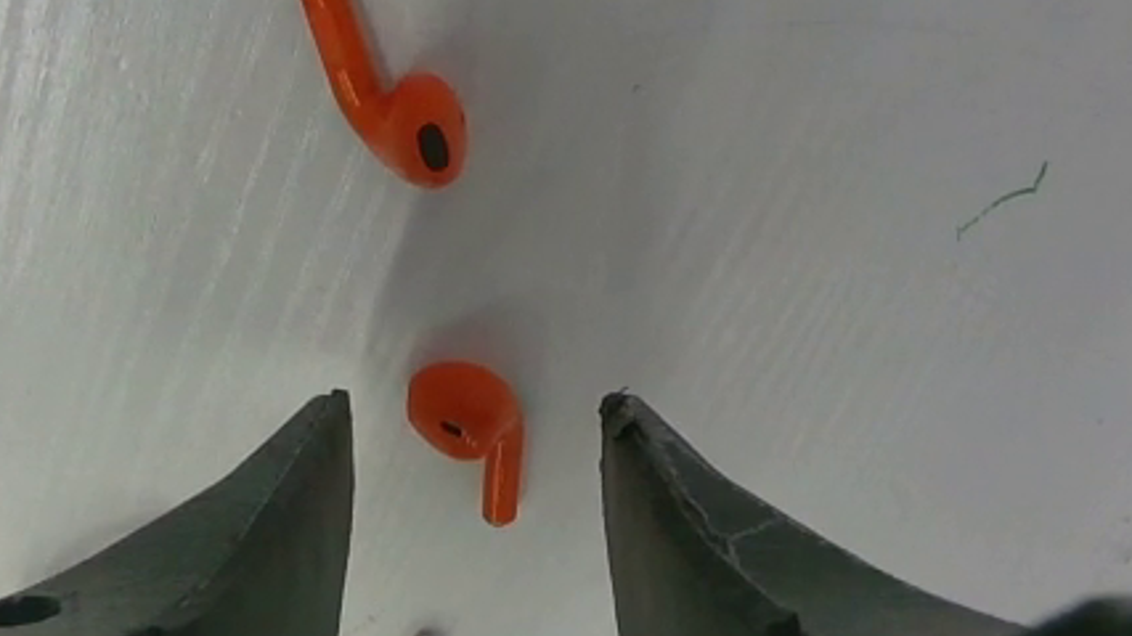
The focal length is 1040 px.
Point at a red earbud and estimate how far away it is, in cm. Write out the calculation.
Position in the image: (412, 123)
Edges: (303, 7), (460, 169)
Size in the image = sqrt((460 - 303)**2 + (169 - 7)**2) = 226 px
True size ~ 3.0 cm
Distance from the camera = focal length * true size / size in the image = 1040 * 3.0 / 226 = 13.8 cm
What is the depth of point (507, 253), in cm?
15.8
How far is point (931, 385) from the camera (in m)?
0.176
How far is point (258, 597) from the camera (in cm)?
8.4
